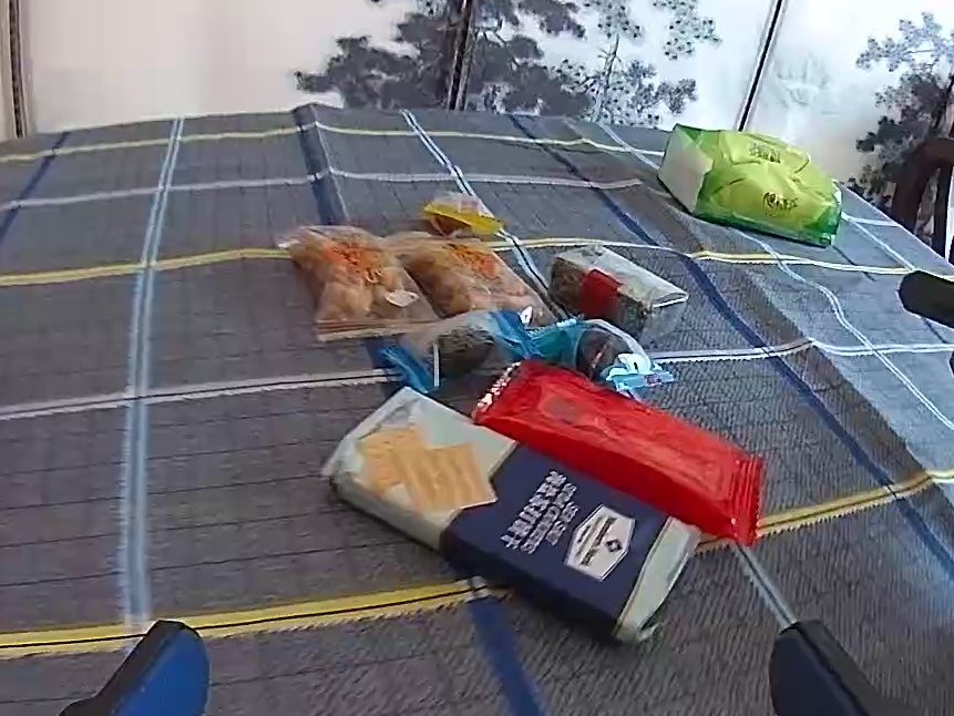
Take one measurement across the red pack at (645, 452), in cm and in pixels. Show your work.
Real size ≈ 11.4 cm
Opposite edges: (497, 380), (761, 508)
Size in pixels = √((761 - 497)² + (508 - 380)²) = 293 px
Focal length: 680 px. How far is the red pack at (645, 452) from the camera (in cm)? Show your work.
Distance from the camera = focal length · real size / size in pixels = 680 · 11.4 / 293 = 26.5 cm
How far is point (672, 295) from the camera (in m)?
0.328
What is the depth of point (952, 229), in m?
1.020
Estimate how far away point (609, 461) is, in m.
0.240
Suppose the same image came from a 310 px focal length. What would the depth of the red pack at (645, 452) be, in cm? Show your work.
Distance from the camera = focal length · real size / size in pixels = 310 · 11.4 / 293 = 12.1 cm
